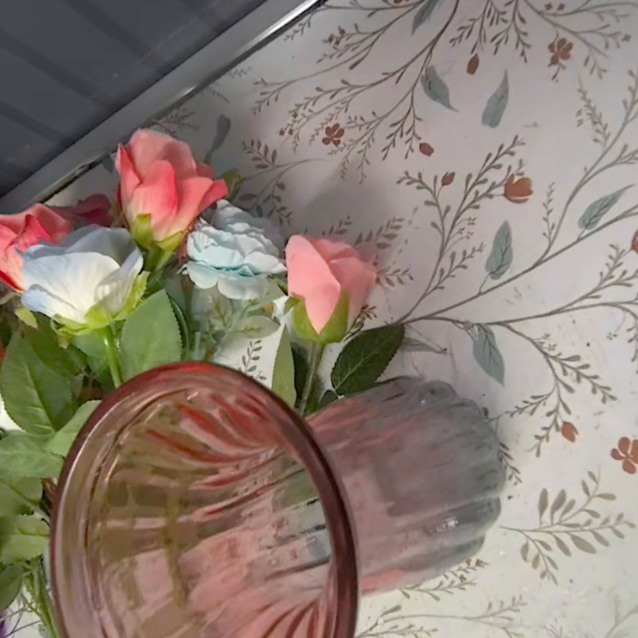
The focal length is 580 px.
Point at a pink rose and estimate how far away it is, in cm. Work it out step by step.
Position in the image: (166, 185)
Edge pixels: (125, 219), (191, 153)
Span in pixels = √((191 − 125)² + (219 − 153)²) = 93 px
Physical span ≈ 5.3 cm
Depth = focal length × physical span ÷ span in pixels = 580 × 5.3 ÷ 93 = 33.1 cm
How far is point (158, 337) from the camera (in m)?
0.352
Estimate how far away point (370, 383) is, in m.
0.347
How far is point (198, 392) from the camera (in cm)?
15.9
